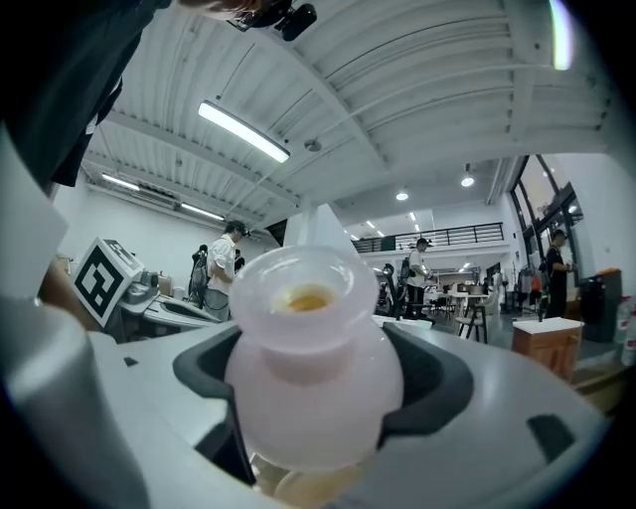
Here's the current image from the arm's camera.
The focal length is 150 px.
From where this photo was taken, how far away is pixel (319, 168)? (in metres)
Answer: 2.261m.
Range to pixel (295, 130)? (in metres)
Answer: 1.598m.
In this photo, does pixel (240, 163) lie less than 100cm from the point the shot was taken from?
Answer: Nope.
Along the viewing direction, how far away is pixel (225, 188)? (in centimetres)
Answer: 300.1cm.
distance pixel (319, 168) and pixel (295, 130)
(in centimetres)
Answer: 75.5cm.
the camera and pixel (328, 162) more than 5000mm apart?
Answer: Nope.
